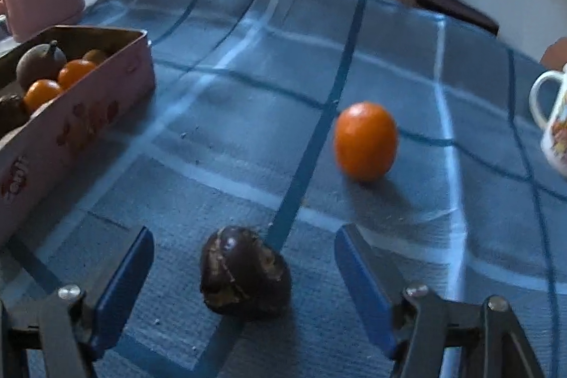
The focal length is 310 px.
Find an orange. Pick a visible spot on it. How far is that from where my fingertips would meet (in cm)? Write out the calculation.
Where the fingertips would meet: at (245, 233), depth: about 12.9 cm
Orange: at (366, 133), depth: about 15.9 cm
Ahead = object depth - fingertip depth = 15.9 - 12.9 = 3.0 cm
Right of the fingertips: about 6.8 cm
Down from the fingertips: about -4.5 cm
Distance = sqrt(ahead^2 + right^2 + down^2) = sqrt(3.0^2 + 6.8^2 + (-4.5)^2) = 8.7 cm
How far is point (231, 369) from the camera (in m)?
0.103
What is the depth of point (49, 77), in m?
0.228
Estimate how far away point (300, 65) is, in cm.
27.6
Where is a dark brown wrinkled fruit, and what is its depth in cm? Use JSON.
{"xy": [245, 282], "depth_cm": 10.3}
